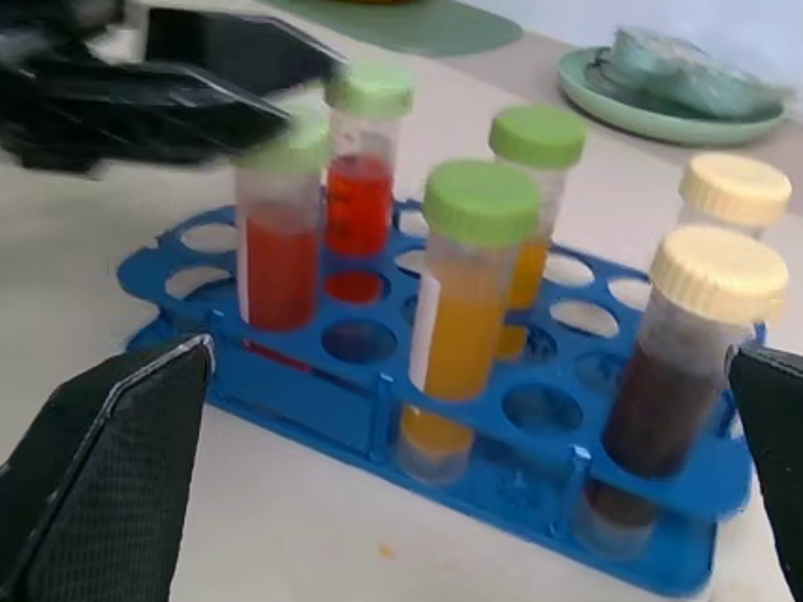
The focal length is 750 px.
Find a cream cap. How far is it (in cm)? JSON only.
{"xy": [724, 277], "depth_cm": 19.1}
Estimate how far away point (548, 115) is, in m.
0.27
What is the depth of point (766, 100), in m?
0.59
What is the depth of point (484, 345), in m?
0.24
